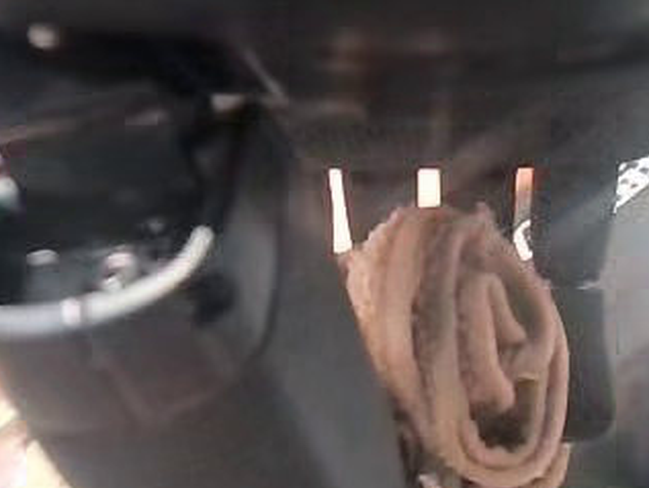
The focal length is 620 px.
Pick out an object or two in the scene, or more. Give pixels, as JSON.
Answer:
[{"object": "cloth", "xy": [473, 353]}]

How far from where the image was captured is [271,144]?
2.53 inches

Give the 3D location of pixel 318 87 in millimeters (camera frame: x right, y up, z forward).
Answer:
(0, 14, 62)

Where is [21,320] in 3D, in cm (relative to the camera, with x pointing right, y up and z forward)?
(-2.4, -0.6, 5.3)

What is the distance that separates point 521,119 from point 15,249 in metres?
0.050

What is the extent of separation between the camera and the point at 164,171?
6.0cm

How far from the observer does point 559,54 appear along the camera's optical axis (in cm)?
5.6

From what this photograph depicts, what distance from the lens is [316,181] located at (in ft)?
0.235

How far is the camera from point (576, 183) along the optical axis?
10.0 centimetres

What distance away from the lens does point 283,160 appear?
6.5 cm

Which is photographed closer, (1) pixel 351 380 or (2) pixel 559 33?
(2) pixel 559 33

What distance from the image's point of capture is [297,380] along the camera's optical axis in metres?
0.065

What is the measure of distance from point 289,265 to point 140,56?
0.071ft

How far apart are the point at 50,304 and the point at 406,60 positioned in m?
0.037

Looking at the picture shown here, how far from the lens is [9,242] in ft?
0.188
